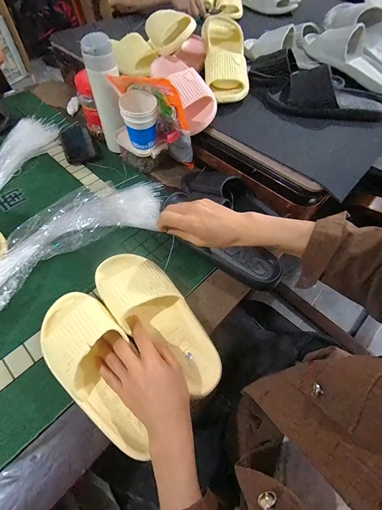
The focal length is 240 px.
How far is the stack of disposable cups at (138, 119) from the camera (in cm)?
50.3
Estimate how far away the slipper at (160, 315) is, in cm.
37.2
